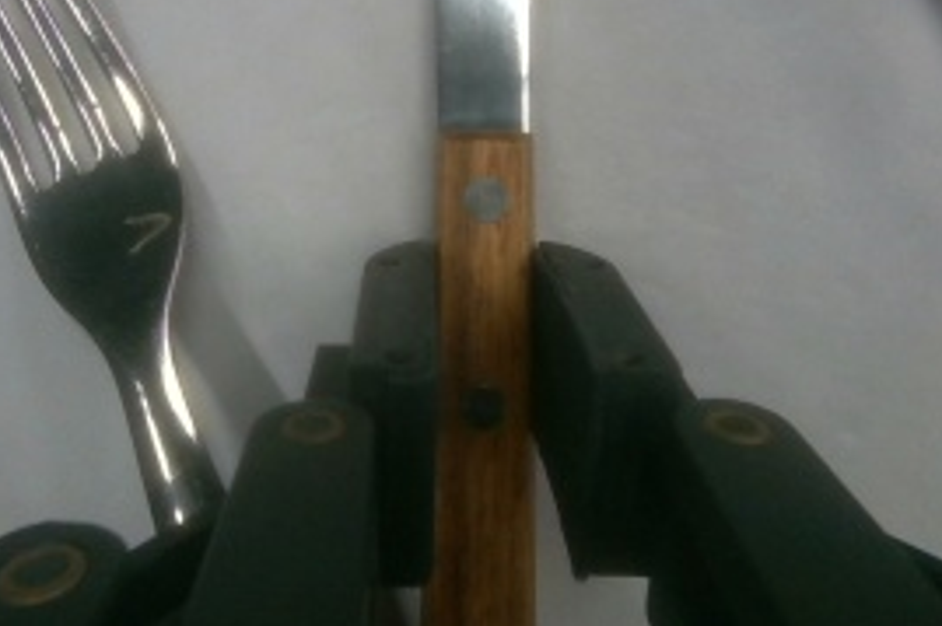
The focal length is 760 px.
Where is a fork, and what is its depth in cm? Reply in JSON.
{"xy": [89, 173], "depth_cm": 10.7}
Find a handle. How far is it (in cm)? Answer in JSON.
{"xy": [481, 592], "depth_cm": 8.4}
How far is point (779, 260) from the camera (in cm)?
11.5
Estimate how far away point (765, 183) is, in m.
0.115
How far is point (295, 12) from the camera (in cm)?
11.2
